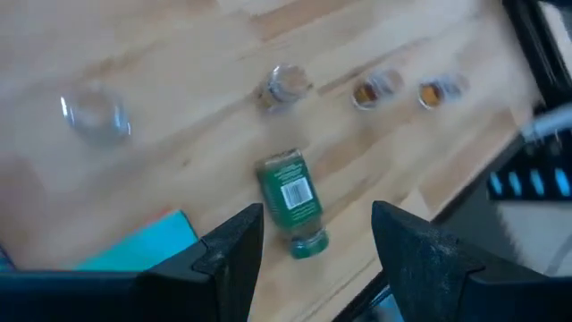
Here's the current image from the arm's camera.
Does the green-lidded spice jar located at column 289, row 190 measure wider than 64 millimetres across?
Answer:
no
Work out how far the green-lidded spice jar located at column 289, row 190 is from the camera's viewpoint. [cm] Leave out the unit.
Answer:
28.6
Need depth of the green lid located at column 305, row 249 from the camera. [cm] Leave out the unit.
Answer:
29.4
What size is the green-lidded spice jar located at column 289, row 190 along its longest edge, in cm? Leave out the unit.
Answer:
10.8
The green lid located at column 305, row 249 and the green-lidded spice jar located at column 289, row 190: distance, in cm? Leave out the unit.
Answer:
6.3
